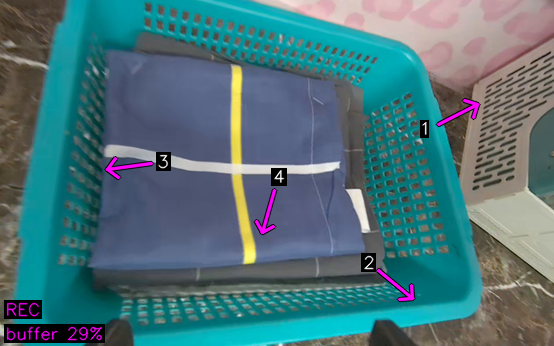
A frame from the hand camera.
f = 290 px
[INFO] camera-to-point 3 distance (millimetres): 193
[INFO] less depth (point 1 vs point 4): point 4
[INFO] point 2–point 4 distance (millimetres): 143
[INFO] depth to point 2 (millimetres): 266
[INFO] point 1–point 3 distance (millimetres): 578
